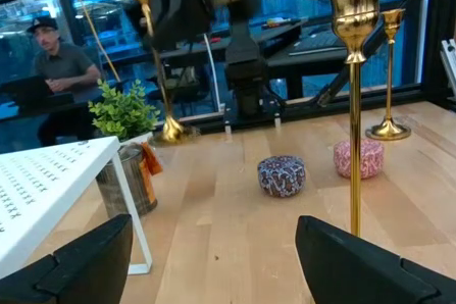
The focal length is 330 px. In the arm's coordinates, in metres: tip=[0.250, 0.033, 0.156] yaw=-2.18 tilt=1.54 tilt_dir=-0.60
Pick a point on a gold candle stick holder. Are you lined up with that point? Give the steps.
Gold candle stick holder: at (348, 9)
Spot straight below the gripper: below the picture
Gap right in the picture ≈ 0.098 m
Gap up in the picture ≈ 0.117 m
Picture right, in the arm's axes = (cos(yaw), sin(yaw)) = (cos(-2.18), sin(-2.18)) = (-0.572, -0.820)
Picture up, in the arm's axes = (-sin(yaw), cos(yaw)) = (0.820, -0.572)
Move = gap right × picture right + gap up × picture up = 0.098 × (-0.572, -0.820) + 0.117 × (0.820, -0.572) = (0.040, -0.147) m
Goal = tip + move = (0.250, 0.033) + (0.040, -0.147) = (0.290, -0.114) m
Distance to move = √(0.040² + (-0.147)²) = 0.152 m
Lined up (within 0.02 m)? 0.152 ≥ 0.02, so no
